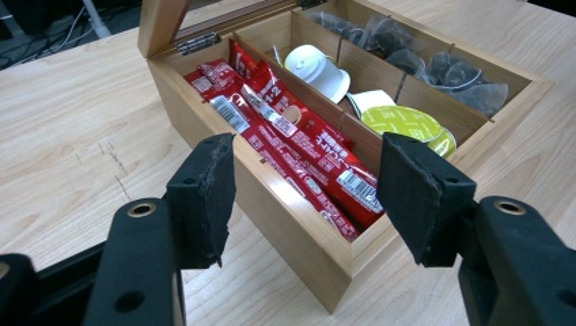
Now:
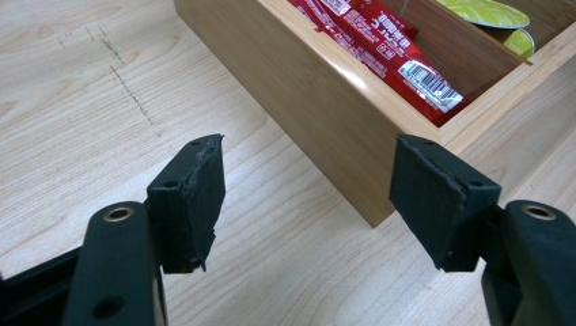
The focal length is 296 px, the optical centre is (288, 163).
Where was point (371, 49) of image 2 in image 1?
[314, 163]
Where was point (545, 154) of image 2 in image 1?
hidden
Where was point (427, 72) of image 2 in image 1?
[360, 180]
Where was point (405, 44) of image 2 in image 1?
[344, 154]
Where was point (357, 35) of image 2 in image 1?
[303, 152]
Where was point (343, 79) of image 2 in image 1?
[279, 203]
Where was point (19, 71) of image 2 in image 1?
[44, 186]
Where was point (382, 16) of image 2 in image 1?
[324, 134]
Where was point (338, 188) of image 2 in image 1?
[300, 277]
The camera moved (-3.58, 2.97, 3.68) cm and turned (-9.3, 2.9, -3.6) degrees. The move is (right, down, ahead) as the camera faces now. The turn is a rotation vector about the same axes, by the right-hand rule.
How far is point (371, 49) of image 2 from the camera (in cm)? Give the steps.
Match in image 1: (314, 163)
Lens distortion: small
Without the rotation = (314, 163) rotated by (9.3, -2.9, 3.6) degrees = (301, 116)
Disparity in x = 301 - 371 = -70 px
Pixels from centre = 301 - 288 = 13 px
Depth = (focal length * move right - pixels from centre * move ahead) / disparity = (296 * (-3.58) - 13 * 3.68) / (-70) = (-1059.68 - 47.84) / (-70) = -1107.52 / (-70) = 15.8 cm
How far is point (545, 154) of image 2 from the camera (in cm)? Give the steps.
Match in image 1: hidden, so can't triangulate
Depth by eye: about 20.5 cm
